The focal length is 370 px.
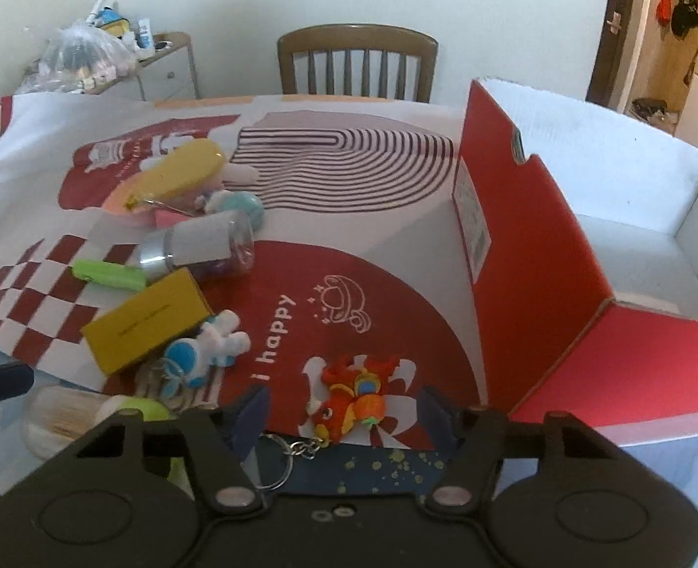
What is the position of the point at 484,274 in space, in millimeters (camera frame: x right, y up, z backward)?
(80, 7, -208)

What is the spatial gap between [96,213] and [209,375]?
0.759 ft

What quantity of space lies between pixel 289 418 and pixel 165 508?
0.126 meters

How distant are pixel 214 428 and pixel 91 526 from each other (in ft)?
0.135

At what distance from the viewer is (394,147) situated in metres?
0.341

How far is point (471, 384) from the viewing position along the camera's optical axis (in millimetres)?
186

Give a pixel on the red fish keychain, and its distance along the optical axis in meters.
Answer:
(351, 403), 0.170 meters

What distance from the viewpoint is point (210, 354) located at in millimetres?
177

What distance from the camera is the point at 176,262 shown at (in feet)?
0.668

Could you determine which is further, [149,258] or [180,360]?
[149,258]

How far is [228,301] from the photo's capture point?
0.711ft

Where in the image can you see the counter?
[674,467]

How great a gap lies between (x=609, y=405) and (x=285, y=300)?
188 millimetres

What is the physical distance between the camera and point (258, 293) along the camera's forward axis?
0.722 feet

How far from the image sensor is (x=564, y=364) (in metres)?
0.110

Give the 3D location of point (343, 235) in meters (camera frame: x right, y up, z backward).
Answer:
(-0.004, 0.035, -0.260)

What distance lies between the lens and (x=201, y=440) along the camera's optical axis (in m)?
0.070

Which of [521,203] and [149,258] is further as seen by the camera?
[149,258]

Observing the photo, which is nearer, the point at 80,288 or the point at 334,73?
the point at 80,288
